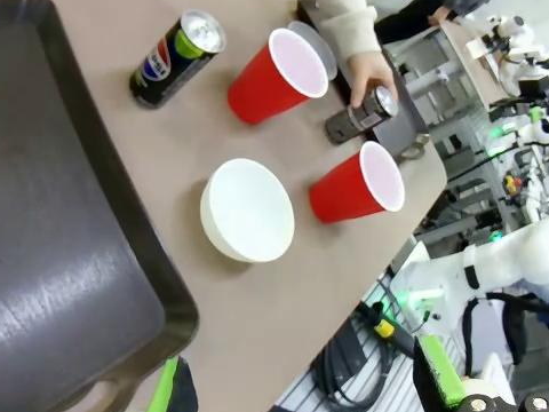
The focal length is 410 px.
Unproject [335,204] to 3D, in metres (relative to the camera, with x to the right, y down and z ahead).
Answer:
(0.084, -0.002, 0.564)

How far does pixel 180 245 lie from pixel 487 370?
121.0 centimetres

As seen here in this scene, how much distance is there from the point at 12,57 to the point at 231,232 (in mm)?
300

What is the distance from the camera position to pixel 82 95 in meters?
0.36

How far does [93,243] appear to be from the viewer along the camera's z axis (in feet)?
1.17

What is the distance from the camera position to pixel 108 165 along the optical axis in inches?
14.54

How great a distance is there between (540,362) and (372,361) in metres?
4.32

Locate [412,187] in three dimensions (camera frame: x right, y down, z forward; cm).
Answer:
(29.9, -4.0, 86.7)

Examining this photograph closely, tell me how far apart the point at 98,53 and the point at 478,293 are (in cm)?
94.1

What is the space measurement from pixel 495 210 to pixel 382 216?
2735 millimetres

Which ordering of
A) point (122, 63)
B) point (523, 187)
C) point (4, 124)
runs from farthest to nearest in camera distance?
point (523, 187), point (122, 63), point (4, 124)

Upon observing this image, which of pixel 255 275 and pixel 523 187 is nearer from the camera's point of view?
pixel 255 275

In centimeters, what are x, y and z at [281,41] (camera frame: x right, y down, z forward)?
(1.0, -21.0, 50.2)

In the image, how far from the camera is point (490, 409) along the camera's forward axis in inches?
3.25

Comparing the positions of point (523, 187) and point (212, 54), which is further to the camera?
point (523, 187)

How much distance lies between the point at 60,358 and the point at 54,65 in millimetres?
280

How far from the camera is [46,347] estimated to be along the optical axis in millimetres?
293

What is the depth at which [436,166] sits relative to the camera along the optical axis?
1030 millimetres

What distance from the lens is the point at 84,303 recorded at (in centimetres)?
33.2

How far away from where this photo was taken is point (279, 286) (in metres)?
0.51

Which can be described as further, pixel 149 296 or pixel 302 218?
pixel 302 218

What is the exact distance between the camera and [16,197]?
310 millimetres

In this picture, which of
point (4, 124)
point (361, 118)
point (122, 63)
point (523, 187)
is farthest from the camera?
point (523, 187)
